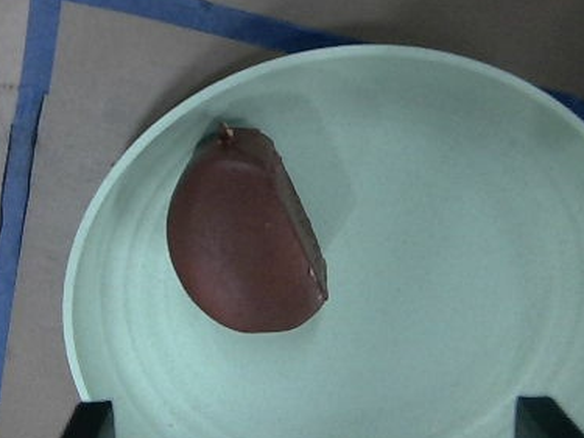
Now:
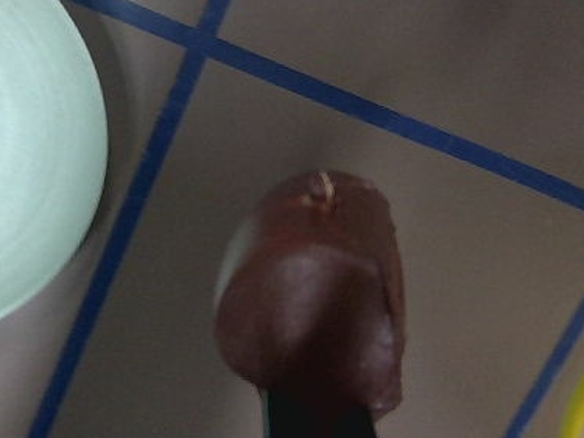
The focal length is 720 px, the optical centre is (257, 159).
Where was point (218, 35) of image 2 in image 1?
out of view
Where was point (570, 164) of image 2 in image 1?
out of view
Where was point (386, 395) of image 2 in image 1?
moved
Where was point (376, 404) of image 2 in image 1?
on the gripper
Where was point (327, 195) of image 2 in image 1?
moved
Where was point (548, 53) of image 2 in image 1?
out of view
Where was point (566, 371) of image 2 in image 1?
out of view
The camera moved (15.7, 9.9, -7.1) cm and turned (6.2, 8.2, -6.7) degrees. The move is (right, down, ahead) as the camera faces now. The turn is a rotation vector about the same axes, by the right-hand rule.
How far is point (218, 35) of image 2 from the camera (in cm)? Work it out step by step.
Match in image 1: out of view, so can't triangulate
Depth by eye: about 33.5 cm
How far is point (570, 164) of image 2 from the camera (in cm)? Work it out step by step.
Match in image 1: out of view, so can't triangulate
Depth by eye: about 36.3 cm
